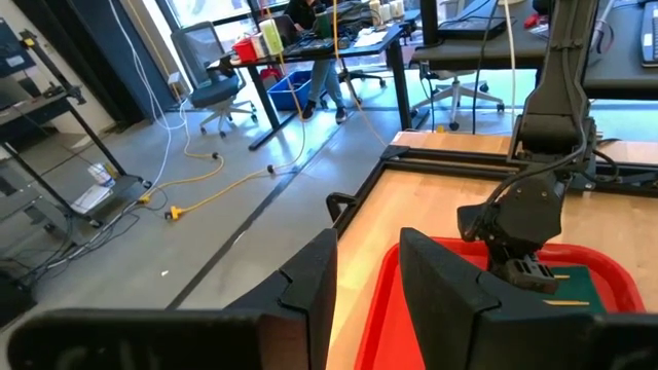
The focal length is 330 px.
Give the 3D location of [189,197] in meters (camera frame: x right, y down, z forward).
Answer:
(-1.163, 0.075, 2.708)

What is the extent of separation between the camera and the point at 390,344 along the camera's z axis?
0.50 meters

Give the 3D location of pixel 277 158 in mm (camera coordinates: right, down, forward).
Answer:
(-471, -256, 2853)

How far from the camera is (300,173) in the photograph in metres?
2.57

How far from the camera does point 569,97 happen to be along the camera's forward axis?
0.38 metres

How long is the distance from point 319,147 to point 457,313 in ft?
9.11

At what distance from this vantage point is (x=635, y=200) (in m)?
0.58

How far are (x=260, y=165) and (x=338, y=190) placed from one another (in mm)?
877

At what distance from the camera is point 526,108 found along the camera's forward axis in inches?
16.01

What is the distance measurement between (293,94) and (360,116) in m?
0.69

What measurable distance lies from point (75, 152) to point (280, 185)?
3.20 m

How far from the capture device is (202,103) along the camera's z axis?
132.75 inches

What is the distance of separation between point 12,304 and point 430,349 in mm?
2964

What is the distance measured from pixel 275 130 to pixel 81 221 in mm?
1842

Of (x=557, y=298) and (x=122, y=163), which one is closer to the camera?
(x=557, y=298)

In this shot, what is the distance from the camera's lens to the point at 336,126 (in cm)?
301.7

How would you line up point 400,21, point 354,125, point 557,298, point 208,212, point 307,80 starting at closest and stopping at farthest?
point 557,298 → point 400,21 → point 208,212 → point 354,125 → point 307,80

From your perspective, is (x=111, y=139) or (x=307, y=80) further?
(x=111, y=139)

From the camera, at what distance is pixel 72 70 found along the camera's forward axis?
416.9cm

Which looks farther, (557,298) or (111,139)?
(111,139)

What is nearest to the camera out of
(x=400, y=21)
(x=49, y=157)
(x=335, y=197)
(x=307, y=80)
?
(x=335, y=197)

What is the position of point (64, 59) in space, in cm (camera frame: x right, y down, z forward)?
(-332.9, -161.2, 408.5)

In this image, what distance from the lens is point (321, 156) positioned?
2.69 m
